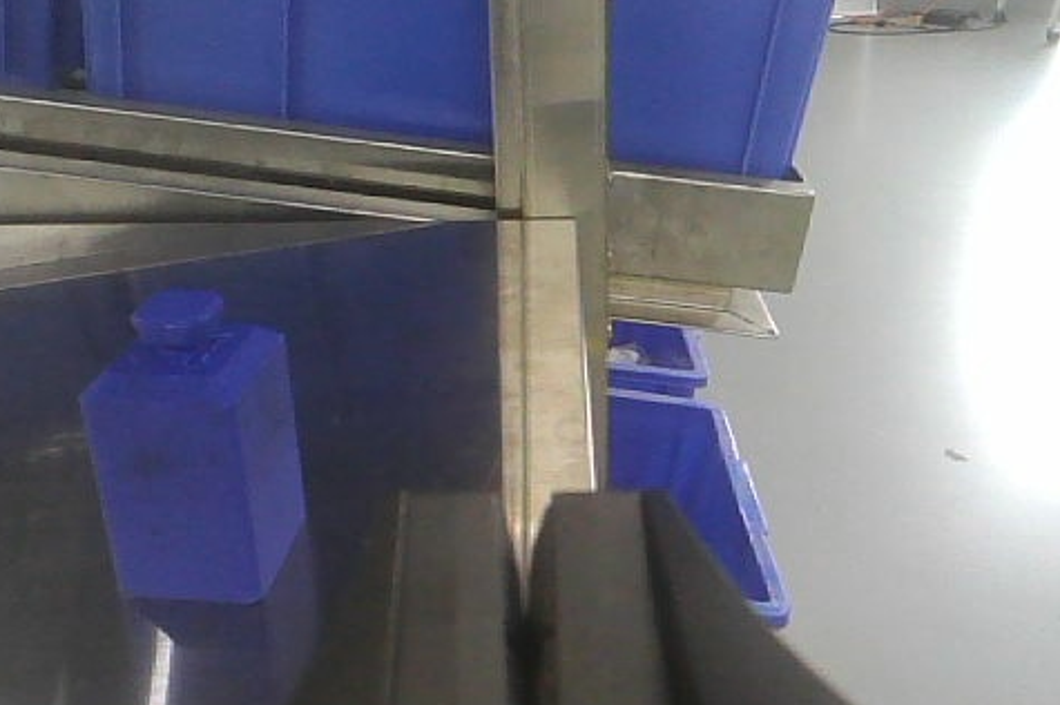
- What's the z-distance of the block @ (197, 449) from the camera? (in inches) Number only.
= 11.9
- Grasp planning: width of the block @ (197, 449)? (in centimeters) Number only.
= 5.8
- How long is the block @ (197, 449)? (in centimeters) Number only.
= 9.2
